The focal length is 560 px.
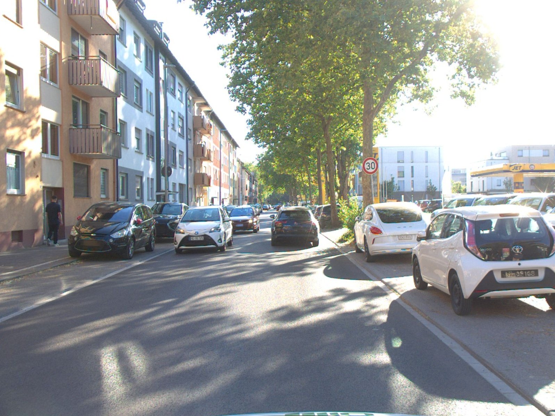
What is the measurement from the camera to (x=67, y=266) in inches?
622

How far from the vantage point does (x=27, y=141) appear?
2026 centimetres

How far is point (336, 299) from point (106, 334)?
4.10m

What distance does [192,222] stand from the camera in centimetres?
1975

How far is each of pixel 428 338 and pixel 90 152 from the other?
2027 centimetres

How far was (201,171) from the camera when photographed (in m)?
61.1

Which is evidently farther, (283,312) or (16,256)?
(16,256)

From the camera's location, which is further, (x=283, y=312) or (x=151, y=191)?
(x=151, y=191)

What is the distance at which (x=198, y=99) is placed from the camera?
60368mm

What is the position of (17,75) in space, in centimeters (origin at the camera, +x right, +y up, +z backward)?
(-898, 438, -1970)

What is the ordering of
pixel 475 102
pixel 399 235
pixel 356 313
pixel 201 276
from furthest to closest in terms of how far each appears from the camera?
1. pixel 475 102
2. pixel 399 235
3. pixel 201 276
4. pixel 356 313

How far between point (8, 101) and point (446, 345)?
19357 mm

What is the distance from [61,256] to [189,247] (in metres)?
3.98

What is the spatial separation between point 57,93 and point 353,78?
13150 millimetres

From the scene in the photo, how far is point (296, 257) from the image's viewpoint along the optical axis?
17.1m

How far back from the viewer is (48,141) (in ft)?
77.7

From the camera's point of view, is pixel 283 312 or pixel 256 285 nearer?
pixel 283 312

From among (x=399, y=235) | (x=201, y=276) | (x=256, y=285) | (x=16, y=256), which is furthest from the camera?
(x=16, y=256)

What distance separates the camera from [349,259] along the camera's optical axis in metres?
16.5

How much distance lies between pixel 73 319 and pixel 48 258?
9.80 m

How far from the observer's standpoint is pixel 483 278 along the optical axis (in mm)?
7543

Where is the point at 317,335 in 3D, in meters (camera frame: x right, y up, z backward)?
(0.50, -1.52, -6.97)

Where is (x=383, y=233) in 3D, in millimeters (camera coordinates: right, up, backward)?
(2715, -625, -14220)
